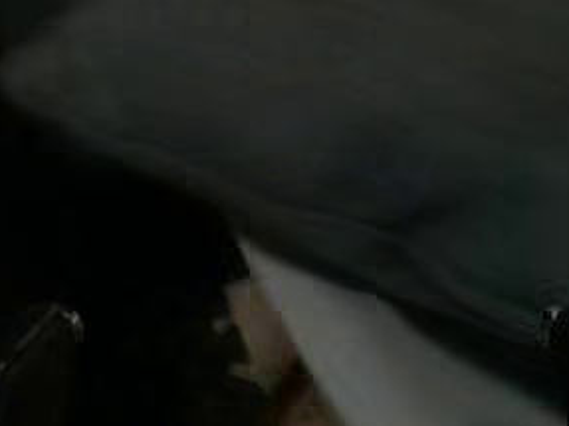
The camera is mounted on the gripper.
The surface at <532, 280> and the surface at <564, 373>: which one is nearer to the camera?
Depth-wise, of the surface at <532, 280> and the surface at <564, 373>, the nearer is the surface at <564, 373>.
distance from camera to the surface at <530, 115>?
The surface at <530, 115> sits 15.7 centimeters from the camera.
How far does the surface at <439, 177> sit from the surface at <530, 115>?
The Euclidean distance from the surface at <530, 115> to the surface at <439, 177> measures 2.1 centimeters.
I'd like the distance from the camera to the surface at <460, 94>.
The distance from the camera to the surface at <460, 94> is 16.5 centimeters.
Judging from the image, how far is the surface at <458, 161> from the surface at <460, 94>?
The distance from the surface at <458, 161> to the surface at <460, 94> is 1.5 centimeters.
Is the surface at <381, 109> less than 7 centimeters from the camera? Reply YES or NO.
NO
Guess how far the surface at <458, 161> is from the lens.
From the lens, the surface at <458, 161> is about 16.0 centimeters away.
